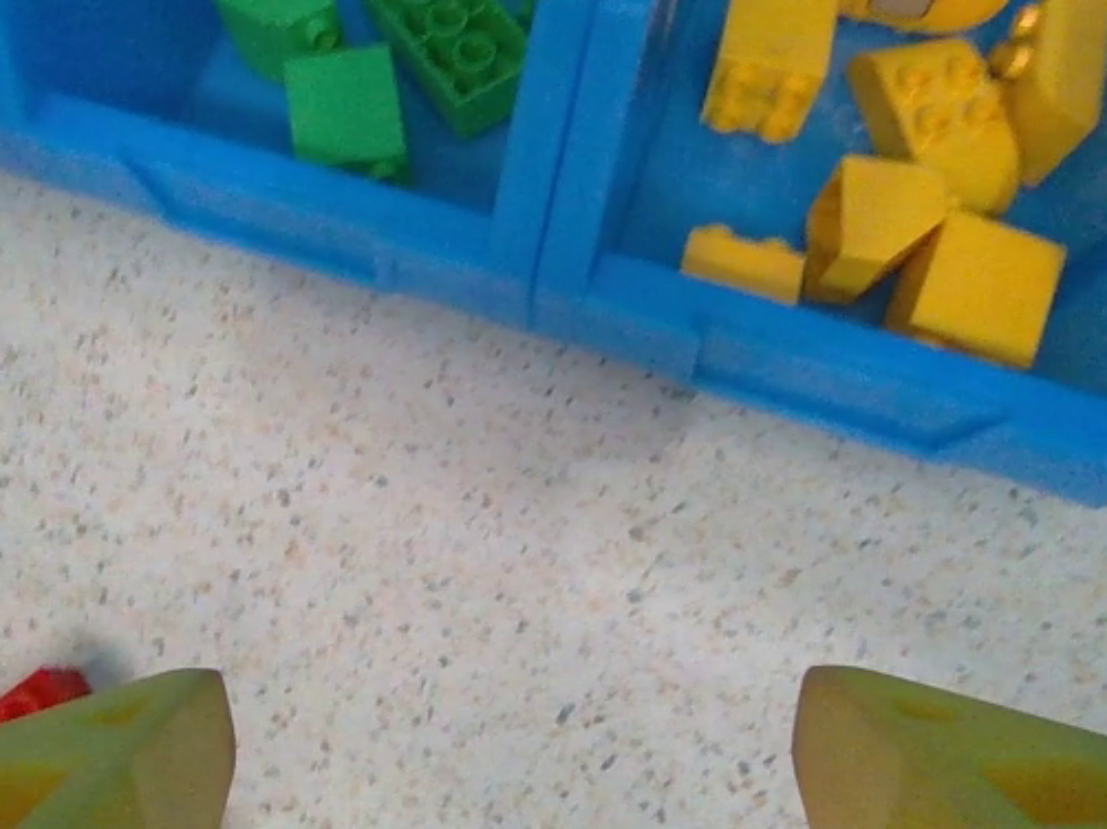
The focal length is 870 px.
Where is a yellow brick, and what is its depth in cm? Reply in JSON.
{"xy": [777, 36], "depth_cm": 25.4}
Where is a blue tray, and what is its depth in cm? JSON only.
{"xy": [67, 58], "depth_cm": 23.2}
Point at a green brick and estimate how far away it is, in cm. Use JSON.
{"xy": [444, 25], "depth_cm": 27.6}
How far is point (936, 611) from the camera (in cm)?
23.3
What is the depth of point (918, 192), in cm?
23.6
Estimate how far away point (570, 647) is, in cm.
23.3
